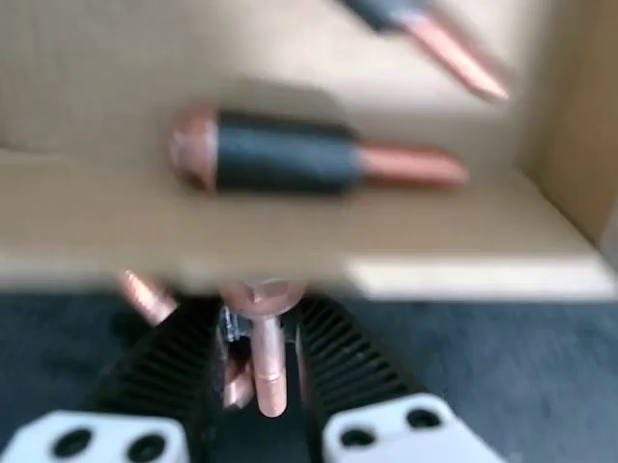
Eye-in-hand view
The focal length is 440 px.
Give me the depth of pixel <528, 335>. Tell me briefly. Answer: Somewhere near 14.8 centimeters.
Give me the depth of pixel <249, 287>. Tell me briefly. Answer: Somewhere near 10.9 centimeters.
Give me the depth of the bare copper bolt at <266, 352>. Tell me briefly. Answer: Somewhere near 12.4 centimeters.
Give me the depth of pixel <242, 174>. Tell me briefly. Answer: Somewhere near 11.0 centimeters.
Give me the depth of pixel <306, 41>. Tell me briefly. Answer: Somewhere near 11.0 centimeters.
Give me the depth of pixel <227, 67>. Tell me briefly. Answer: Somewhere near 11.2 centimeters.
